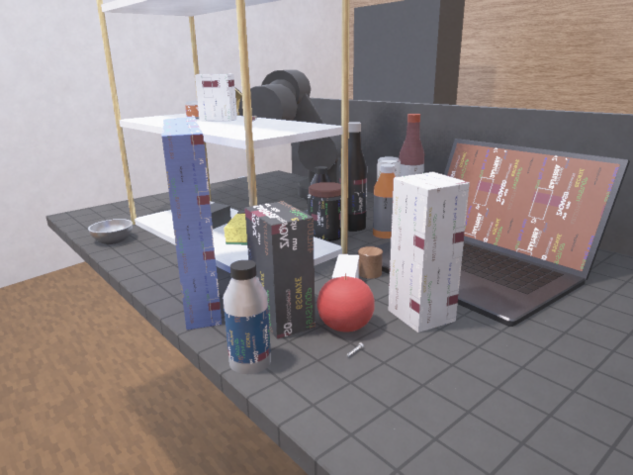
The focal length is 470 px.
Measured from the camera, the box near (x=216, y=97) is 94.5 cm away.
In this image, the depth of the bottle near (x=246, y=320) is roughly 54.0 cm.
The cylinder near (x=370, y=262) is at a depth of 80.1 cm.
